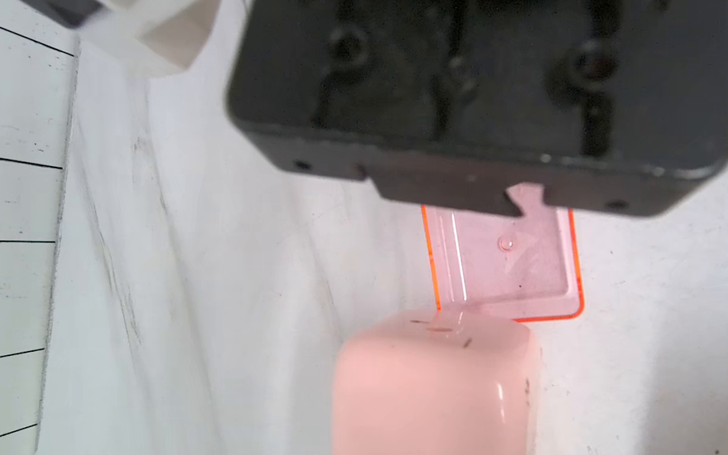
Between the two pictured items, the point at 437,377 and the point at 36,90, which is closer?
the point at 437,377

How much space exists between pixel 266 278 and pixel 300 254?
0.91 inches

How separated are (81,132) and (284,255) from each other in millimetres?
165

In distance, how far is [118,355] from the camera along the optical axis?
249 millimetres

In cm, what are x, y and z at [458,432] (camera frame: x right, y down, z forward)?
(2.1, 4.3, 8.7)

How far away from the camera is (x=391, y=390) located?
0.305 feet

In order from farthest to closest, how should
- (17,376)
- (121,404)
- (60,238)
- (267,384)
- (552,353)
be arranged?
1. (17,376)
2. (60,238)
3. (121,404)
4. (267,384)
5. (552,353)

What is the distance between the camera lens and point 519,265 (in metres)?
0.156

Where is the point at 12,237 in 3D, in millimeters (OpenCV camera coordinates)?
(-233, 7, 288)

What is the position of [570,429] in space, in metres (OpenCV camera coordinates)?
(0.079, 0.072, 0.147)

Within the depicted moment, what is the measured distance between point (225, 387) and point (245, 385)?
1.3 centimetres

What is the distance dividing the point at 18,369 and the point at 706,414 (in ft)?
1.312

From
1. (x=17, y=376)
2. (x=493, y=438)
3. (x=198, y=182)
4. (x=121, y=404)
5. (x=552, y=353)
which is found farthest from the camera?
(x=17, y=376)

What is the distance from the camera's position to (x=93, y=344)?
0.850ft

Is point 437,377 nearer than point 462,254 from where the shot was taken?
Yes

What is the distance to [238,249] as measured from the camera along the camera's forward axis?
212mm

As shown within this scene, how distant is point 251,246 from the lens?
209 millimetres

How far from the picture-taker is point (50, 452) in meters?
0.277

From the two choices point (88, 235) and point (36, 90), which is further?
point (36, 90)

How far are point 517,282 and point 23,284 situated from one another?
0.325 meters

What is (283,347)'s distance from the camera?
0.654 feet

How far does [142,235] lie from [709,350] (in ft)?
0.887

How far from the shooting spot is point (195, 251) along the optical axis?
0.224m
